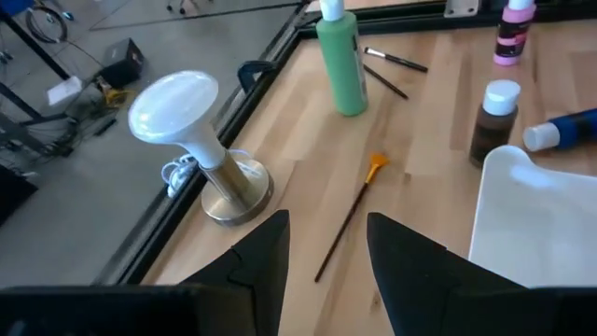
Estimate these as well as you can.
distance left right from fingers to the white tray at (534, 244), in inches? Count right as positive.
+7.9
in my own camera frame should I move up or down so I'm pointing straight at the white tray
down
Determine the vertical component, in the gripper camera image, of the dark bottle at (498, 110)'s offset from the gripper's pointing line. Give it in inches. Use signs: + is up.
+0.5
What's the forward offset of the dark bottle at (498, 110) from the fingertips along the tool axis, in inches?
7.3
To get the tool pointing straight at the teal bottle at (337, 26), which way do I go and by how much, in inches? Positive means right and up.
(+1.2, +3.7)
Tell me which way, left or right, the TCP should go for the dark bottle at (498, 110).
right
